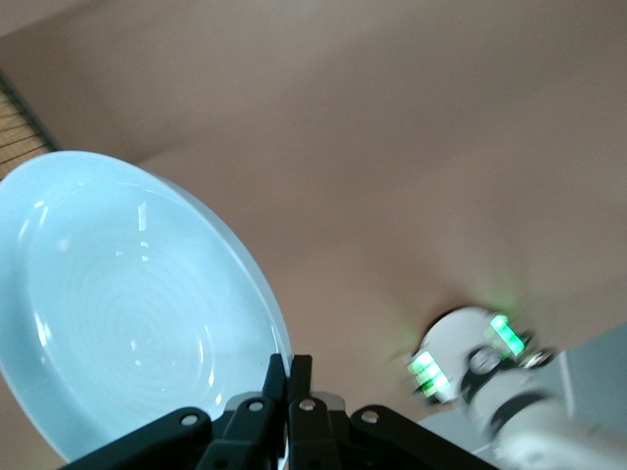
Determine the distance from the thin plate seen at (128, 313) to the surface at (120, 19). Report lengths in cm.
Roughly 37.4 cm
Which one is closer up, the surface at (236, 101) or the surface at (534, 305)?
The surface at (236, 101)
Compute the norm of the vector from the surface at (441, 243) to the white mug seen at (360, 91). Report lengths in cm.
Can't see any white mug
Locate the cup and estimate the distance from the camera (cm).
Cup not found
